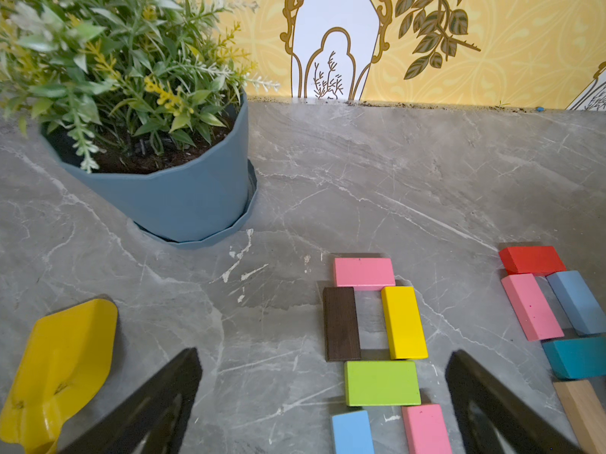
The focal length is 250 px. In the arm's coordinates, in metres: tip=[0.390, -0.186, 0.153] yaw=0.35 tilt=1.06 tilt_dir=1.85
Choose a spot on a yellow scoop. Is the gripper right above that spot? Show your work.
Yellow scoop: pixel (59, 370)
Where the gripper would land: (298, 383)
Error right in the picture ~ -0.174 m
Error up in the picture ~ 0.006 m
Picture right, in the arm's axes = (cos(yaw), sin(yaw)) = (cos(0.35), sin(0.35)) = (0.939, 0.343)
Picture up, in the arm's axes = (-sin(yaw), cos(yaw)) = (-0.343, 0.939)
Move = error right * picture right + error up * picture up = -0.174 * (0.939, 0.343) + 0.006 * (-0.343, 0.939) = (-0.165, -0.054) m
Target = tip + move = (0.390, -0.186) + (-0.165, -0.054) = (0.225, -0.240) m
Distance to move = sqrt((-0.165)**2 + (-0.054)**2) = 0.174 m
Lined up (within 0.02 m)? 0.174 >= 0.02, so no
